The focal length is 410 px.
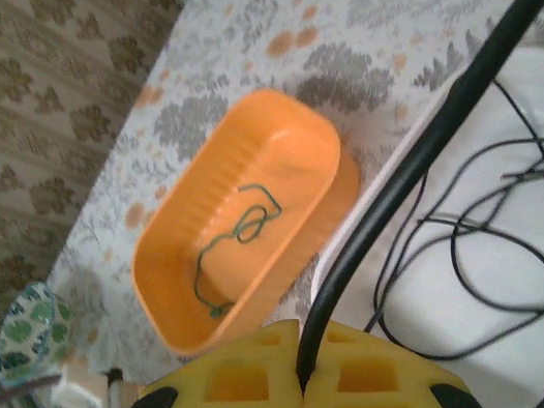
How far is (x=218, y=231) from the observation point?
1.508ft

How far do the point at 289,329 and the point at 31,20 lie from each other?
71.8 cm

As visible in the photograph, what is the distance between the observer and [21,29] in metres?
0.614

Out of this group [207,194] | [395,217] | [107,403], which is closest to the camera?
[107,403]

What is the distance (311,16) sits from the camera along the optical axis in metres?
0.493

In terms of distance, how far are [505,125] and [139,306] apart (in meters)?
0.440

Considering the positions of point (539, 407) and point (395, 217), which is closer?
point (539, 407)

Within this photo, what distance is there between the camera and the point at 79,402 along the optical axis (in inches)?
10.62

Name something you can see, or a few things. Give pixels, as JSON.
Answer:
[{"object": "black cable", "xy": [429, 145]}]

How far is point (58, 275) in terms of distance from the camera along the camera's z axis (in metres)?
0.641

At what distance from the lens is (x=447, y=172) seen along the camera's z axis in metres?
0.320

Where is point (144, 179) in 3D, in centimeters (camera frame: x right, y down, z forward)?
(-18.2, -3.5, 59.0)

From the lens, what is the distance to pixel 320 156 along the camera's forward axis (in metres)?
0.404

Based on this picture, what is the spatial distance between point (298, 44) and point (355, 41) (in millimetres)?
83

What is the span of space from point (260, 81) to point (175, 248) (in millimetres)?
230

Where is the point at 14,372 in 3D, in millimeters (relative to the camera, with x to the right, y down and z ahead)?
(-320, 209, 530)

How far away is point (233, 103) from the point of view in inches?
20.73

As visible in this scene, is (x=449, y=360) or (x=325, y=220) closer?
(x=449, y=360)
